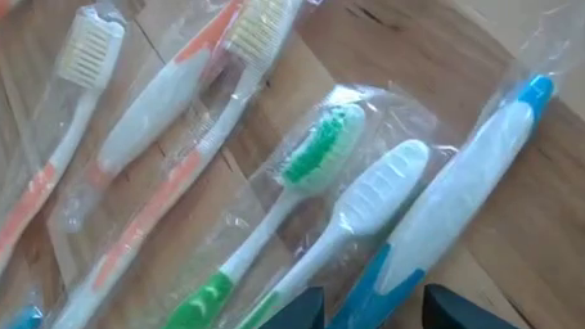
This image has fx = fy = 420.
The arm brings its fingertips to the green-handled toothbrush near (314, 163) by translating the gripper 0.7 in left, 1.3 in up and 0.7 in forward.
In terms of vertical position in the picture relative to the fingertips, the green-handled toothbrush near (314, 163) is further up.
